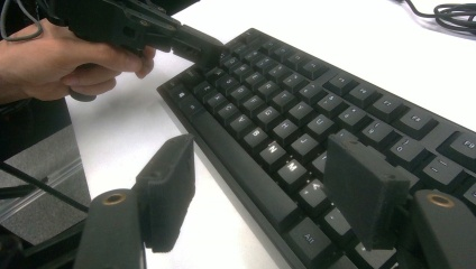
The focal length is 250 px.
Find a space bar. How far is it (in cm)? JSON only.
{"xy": [276, 205], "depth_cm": 14.0}
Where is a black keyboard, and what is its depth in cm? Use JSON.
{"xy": [262, 107], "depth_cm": 19.1}
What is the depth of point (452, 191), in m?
0.121
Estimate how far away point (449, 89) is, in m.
0.183
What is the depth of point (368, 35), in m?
0.247
